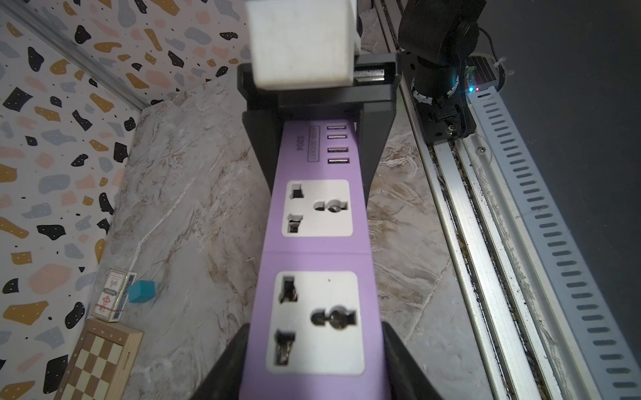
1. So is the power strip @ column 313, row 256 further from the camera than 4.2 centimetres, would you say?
Yep
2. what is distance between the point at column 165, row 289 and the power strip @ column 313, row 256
45.2 centimetres
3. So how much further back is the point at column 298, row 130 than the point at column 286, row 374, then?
6.9 centimetres
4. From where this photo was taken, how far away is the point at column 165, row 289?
42.6 centimetres
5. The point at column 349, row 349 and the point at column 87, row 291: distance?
69.7 centimetres
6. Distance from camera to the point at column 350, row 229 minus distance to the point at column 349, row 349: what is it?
2.6 centimetres
